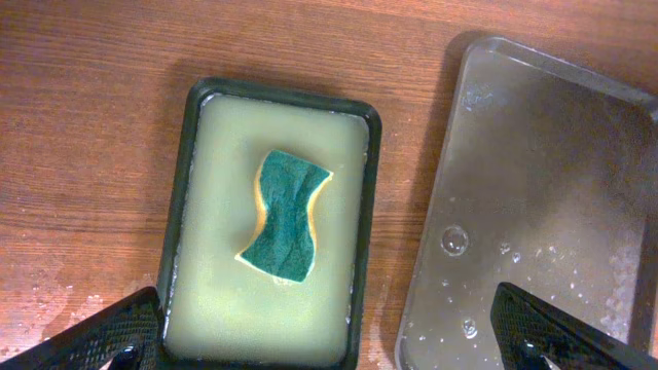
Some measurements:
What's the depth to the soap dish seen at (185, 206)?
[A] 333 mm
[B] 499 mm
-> [A] 333 mm
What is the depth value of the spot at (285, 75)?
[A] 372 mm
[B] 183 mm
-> [A] 372 mm
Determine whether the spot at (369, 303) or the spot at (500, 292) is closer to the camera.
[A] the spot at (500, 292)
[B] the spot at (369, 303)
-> [A] the spot at (500, 292)
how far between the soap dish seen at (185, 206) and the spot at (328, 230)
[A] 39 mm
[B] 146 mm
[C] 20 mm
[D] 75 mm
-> [B] 146 mm
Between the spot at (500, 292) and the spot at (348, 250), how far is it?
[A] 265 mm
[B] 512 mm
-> [A] 265 mm
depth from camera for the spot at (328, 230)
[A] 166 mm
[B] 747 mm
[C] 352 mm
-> [C] 352 mm
